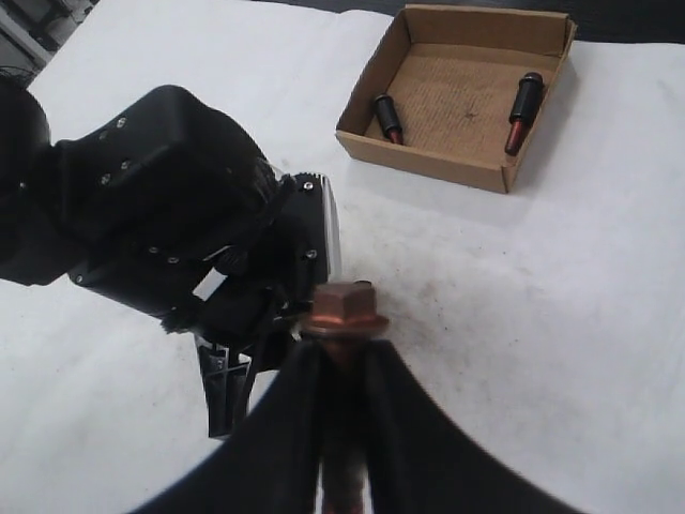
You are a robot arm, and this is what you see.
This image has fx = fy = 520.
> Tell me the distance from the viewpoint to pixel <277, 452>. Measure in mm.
73 millimeters
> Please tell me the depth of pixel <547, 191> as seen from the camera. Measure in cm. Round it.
41 centimeters
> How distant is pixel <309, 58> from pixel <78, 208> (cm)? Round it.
40 centimeters
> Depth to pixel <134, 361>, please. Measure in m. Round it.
0.47 meters
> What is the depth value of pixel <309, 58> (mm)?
571 millimeters
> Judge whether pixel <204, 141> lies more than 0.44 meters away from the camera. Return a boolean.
false
